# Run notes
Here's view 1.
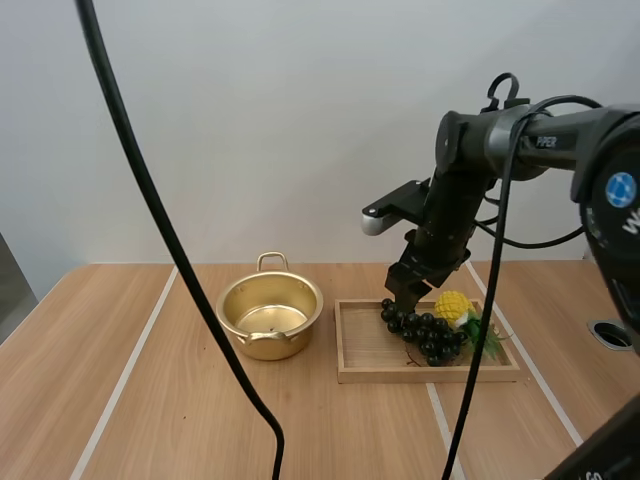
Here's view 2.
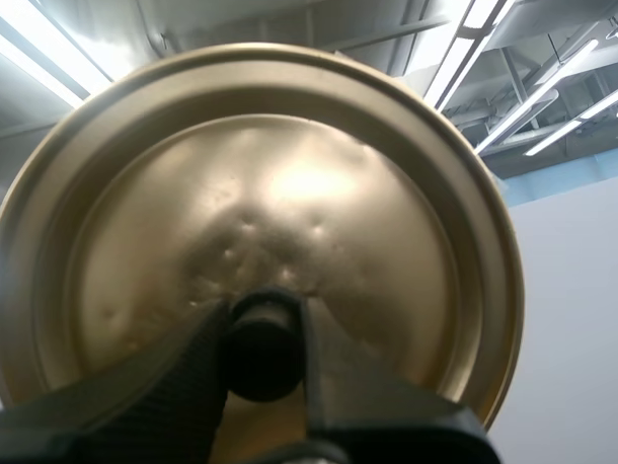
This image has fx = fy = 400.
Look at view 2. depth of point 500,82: 3.1m
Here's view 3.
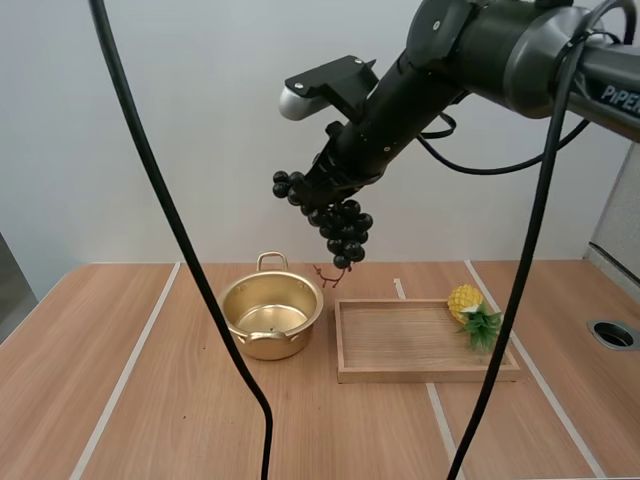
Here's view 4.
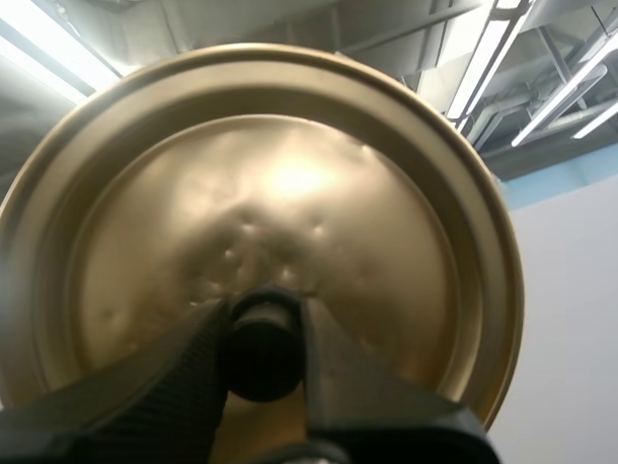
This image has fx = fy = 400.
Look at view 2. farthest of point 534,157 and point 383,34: Point 534,157
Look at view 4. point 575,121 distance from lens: 3.6m
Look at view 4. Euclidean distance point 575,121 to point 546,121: 0.4m
